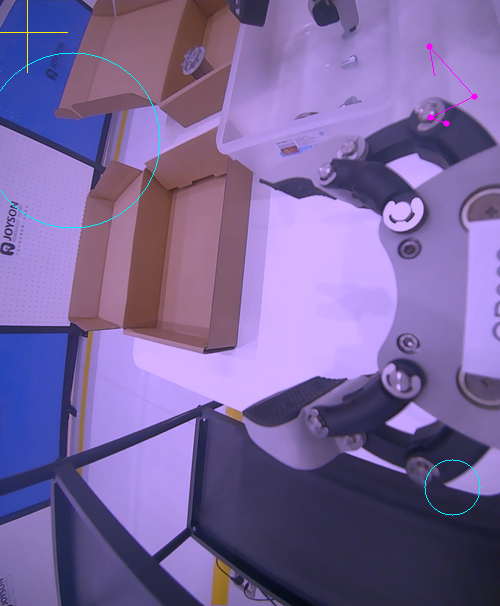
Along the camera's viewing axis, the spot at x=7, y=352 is 53.9 inches out.
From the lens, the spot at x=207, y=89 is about 14.2 inches away.
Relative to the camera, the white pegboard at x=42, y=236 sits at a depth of 57.6 inches.
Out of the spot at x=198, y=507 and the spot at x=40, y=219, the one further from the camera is the spot at x=40, y=219.
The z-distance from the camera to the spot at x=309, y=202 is 11.7 inches.
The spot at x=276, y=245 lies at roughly 12.5 inches from the camera.
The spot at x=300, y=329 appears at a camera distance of 11.3 inches.
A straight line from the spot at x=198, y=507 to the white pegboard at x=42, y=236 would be 73.1 inches long.
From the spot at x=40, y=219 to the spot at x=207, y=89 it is 69.3 inches.
